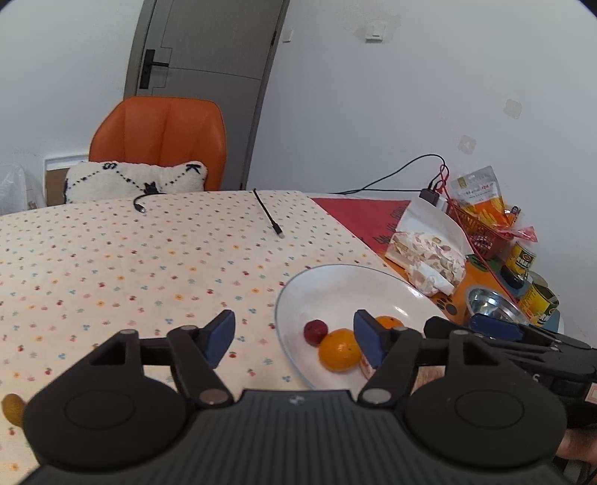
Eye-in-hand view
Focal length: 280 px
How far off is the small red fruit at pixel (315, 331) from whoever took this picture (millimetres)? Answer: I'd say 250mm.
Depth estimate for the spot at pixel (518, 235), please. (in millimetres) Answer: Roughly 552mm.
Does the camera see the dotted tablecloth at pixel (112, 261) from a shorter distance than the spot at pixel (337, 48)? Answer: yes
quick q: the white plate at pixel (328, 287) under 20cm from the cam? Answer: no
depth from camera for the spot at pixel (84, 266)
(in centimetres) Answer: The camera is 26.3cm from the spot at pixel (84, 266).
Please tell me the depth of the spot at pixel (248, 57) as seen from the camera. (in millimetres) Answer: Estimated at 1390mm.
